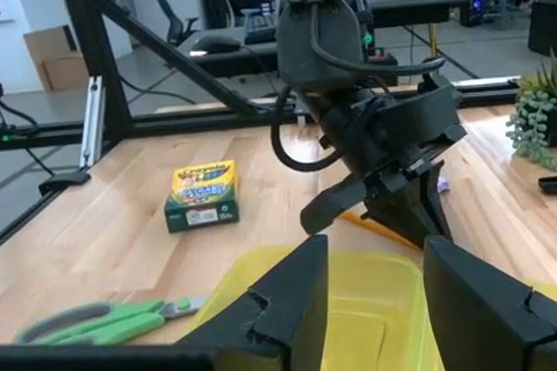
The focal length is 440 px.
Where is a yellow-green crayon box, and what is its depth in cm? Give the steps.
Position in the image: (201, 200)
Endpoints: (165, 202), (235, 190)
Span in pixels = sqrt((235 - 165)^2 + (202 - 190)^2) = 71 px
Real span: about 7.1 cm
Depth = focal length * real span / span in pixels = 440 * 7.1 / 71 = 44.0 cm
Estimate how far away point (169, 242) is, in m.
0.431
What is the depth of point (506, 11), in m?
4.610
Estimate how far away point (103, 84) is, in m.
0.671
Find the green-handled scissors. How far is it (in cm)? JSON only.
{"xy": [105, 322], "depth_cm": 32.6}
